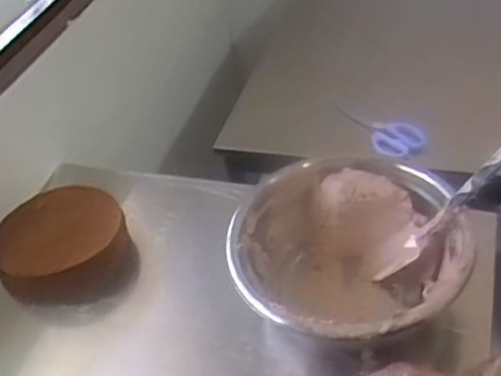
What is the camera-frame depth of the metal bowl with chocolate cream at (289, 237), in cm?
73.0
